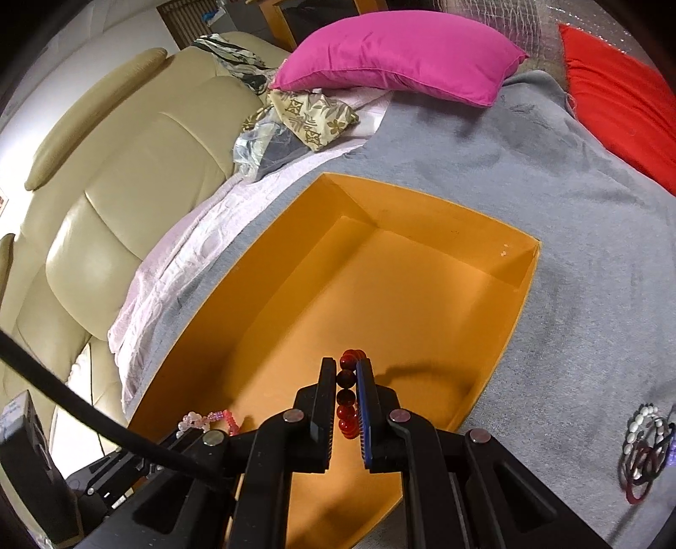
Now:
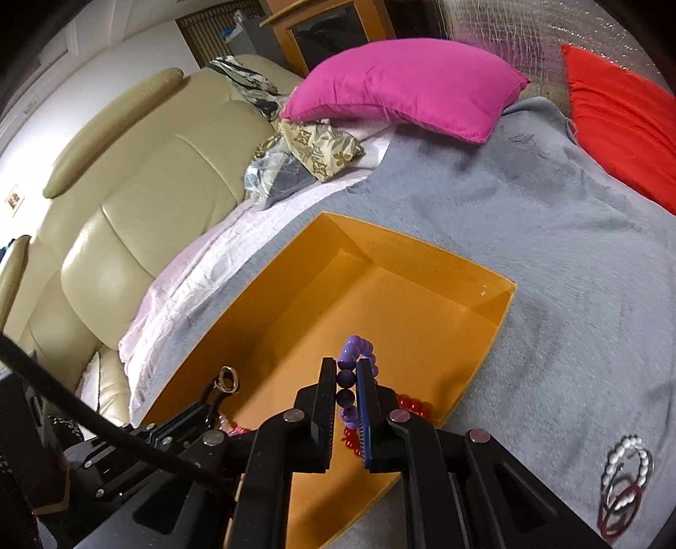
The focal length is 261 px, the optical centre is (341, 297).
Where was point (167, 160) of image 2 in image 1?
[152, 138]
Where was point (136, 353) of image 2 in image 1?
[125, 341]
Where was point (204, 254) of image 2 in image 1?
[192, 231]
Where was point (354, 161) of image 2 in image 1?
[348, 129]
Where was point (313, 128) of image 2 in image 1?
[304, 97]
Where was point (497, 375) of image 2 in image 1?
[519, 342]
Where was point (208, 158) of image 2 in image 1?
[194, 133]
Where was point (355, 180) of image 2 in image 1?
[351, 147]
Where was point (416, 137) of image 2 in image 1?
[415, 104]
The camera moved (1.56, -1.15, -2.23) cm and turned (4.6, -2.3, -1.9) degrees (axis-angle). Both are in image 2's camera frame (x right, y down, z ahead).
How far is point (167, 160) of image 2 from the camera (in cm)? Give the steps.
In image 1: (152, 138)
Lens distortion: too large to triangulate
Estimated depth ≈ 41.6 cm
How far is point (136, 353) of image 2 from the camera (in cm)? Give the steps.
In image 1: (125, 341)
Lens distortion: too large to triangulate
Estimated depth ≈ 38.3 cm
